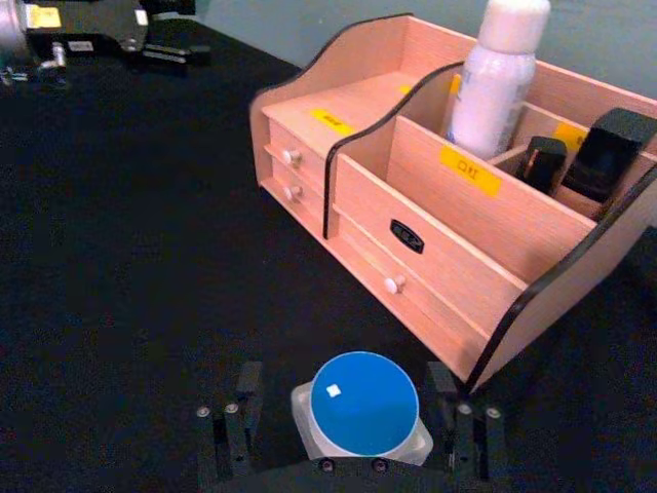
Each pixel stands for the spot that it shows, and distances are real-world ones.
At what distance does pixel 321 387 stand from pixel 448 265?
0.345 ft

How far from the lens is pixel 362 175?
28.1 centimetres

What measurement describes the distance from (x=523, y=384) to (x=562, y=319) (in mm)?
69

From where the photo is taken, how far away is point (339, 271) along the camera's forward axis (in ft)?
1.105

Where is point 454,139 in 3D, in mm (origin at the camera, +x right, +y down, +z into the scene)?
(93, -78, 293)

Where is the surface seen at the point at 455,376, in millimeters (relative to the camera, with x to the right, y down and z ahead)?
(86, 87, 269)

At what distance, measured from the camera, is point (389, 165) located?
0.340 m

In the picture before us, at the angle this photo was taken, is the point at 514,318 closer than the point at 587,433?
Yes

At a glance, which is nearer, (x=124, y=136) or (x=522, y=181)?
(x=522, y=181)

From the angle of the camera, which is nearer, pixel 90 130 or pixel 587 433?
pixel 587 433

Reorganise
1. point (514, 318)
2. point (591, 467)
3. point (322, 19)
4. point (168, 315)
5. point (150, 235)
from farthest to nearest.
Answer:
point (322, 19) > point (150, 235) > point (168, 315) > point (591, 467) > point (514, 318)

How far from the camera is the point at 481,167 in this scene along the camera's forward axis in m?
0.264

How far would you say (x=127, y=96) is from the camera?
22.08 inches

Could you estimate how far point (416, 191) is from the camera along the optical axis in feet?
1.069

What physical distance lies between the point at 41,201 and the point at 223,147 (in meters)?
0.191

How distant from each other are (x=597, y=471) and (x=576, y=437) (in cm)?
1.9

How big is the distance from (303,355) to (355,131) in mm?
184

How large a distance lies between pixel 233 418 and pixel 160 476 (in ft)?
0.430

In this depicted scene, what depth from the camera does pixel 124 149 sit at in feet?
1.509

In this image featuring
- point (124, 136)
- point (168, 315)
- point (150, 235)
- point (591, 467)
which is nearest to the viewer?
point (591, 467)

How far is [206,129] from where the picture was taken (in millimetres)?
500

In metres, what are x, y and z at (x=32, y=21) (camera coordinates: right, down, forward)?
(-0.250, -0.192, 0.342)

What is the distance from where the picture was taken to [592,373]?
0.270 metres
